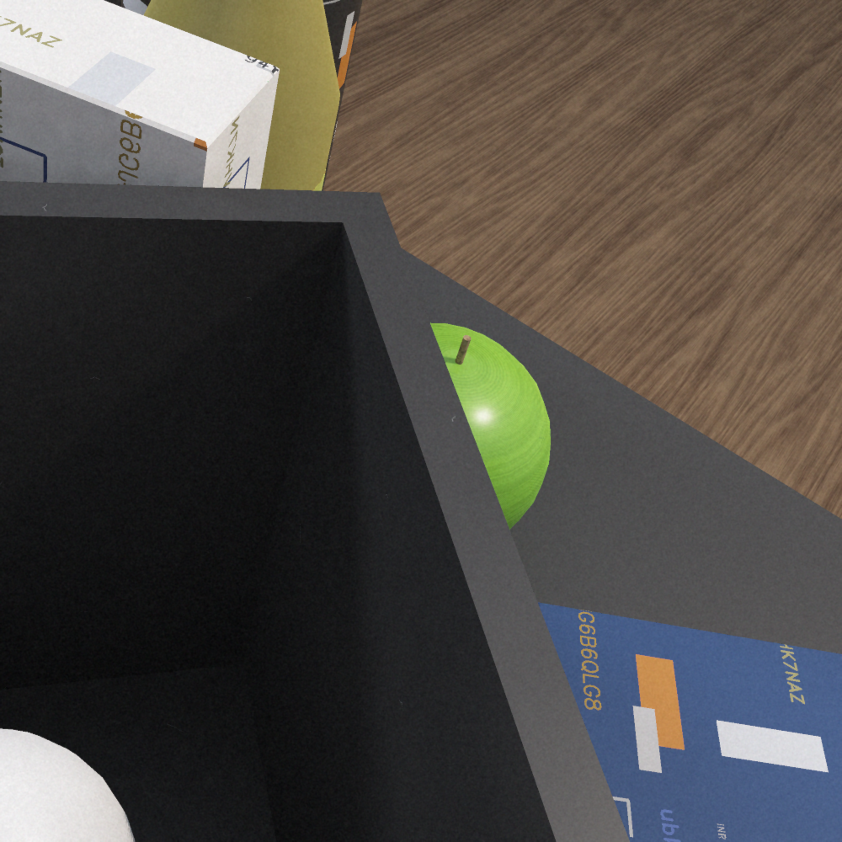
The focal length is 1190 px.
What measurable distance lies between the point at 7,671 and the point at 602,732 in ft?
0.536

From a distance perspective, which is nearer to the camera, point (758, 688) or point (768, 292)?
point (758, 688)

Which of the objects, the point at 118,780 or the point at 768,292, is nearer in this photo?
the point at 118,780

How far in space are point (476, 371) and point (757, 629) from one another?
14.3cm

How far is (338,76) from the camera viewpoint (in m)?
0.390

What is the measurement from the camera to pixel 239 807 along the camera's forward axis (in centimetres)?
32.7

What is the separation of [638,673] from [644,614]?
99 millimetres

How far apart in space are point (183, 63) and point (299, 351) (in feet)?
0.218

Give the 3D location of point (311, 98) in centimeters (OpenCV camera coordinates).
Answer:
(-2.9, -8.6, 31.7)

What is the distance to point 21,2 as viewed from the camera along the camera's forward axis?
0.840 feet

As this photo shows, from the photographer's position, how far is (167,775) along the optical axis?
0.329 meters

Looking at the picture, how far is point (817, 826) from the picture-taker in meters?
0.295

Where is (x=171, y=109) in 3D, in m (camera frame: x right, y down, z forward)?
(-0.051, -0.063, 0.241)

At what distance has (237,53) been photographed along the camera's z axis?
0.262 m

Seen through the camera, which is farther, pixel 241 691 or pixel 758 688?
pixel 241 691

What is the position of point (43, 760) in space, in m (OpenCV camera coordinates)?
(-0.063, 0.057, 0.199)

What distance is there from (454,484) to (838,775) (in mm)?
168

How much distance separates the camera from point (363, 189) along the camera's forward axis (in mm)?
2188

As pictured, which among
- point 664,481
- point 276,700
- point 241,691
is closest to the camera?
point 276,700

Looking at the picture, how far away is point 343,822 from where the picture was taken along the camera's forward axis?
0.847 feet

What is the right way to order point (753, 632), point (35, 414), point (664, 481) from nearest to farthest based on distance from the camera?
1. point (35, 414)
2. point (753, 632)
3. point (664, 481)

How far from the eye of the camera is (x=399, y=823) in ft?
0.728

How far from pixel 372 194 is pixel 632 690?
14.7cm
